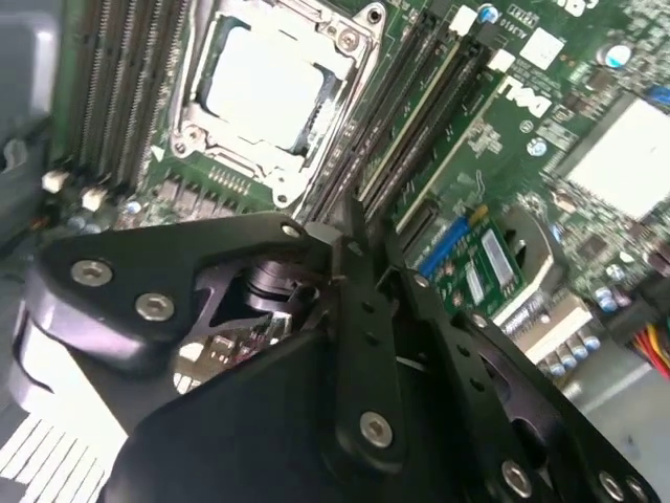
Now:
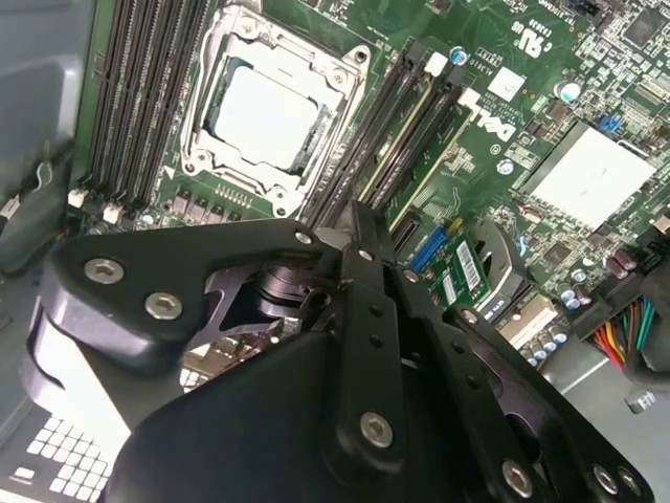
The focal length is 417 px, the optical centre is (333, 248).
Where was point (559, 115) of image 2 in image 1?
[602, 86]
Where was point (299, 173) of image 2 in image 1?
[303, 154]
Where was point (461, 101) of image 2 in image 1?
[491, 65]
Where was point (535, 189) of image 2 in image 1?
[570, 172]
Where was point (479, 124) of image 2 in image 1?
[509, 96]
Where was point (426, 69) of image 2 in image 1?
[451, 28]
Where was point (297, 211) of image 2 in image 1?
[301, 198]
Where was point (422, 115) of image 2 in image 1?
[444, 85]
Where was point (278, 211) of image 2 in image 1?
[279, 197]
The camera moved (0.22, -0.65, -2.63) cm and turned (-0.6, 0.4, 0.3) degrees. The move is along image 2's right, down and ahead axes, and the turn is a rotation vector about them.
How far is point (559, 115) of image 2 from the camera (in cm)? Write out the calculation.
Same point in image 1: (602, 86)
Lens distortion: small
Without the rotation = (602, 86) rotated by (0.6, -0.4, -0.3) degrees = (598, 80)
Parallax in x = 598 - 559 = 39 px
Pixels from centre = 598 - 333 = 265 px
Depth = (focal length * move right - pixels from centre * move ahead) / parallax = (417 * 0.22 - 265 * (-2.63)) / 39 = (91.74 - (-696.95)) / 39 = 788.69 / 39 = 20.2 cm
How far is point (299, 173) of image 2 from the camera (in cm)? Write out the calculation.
Same point in image 1: (303, 154)
Lens distortion: small
Without the rotation = (303, 154) rotated by (0.6, -0.4, -0.3) degrees = (299, 150)
Parallax in y = 150 - 173 = -23 px
Pixels from centre = 150 - 248 = -98 px
Depth = (focal length * move down - pixels from centre * move ahead) / parallax = (417 * (-0.65) - (-98) * (-2.63)) / (-23) = (-271.05 - 257.74) / (-23) = -528.79 / (-23) = 23.0 cm
